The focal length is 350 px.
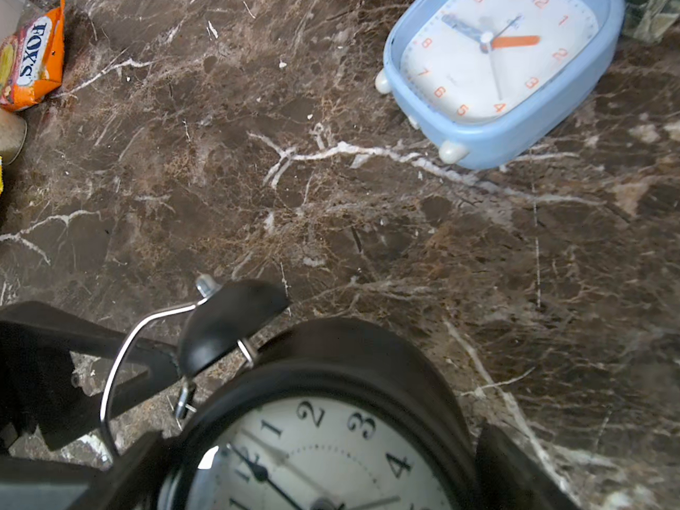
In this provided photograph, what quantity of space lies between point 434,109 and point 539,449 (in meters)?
0.152

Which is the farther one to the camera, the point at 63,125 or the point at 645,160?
the point at 63,125

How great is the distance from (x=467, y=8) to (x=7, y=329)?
261mm

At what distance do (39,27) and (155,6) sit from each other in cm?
19.4

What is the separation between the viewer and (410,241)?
20.4 centimetres

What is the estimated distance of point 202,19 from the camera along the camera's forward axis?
0.330m

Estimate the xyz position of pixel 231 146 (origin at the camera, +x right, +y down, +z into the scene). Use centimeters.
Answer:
(-8.9, -8.3, 27.9)

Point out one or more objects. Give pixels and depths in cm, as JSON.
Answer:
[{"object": "blue alarm clock", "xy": [500, 50], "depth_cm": 17.3}, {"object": "black twin-bell alarm clock", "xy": [327, 481], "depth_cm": 7.9}]

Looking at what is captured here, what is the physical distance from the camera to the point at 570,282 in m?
0.170

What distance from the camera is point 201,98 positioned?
0.307 metres

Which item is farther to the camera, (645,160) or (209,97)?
(209,97)

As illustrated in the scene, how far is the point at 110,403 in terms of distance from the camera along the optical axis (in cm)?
15.6

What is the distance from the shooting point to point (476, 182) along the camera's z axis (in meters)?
0.196

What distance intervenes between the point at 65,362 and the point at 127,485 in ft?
0.421

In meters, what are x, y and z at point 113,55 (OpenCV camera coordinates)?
(-0.263, -0.215, 0.388)

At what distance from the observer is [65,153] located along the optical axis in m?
0.387

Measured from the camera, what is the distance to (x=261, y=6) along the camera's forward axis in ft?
0.980

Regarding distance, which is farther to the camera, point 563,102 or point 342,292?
point 342,292
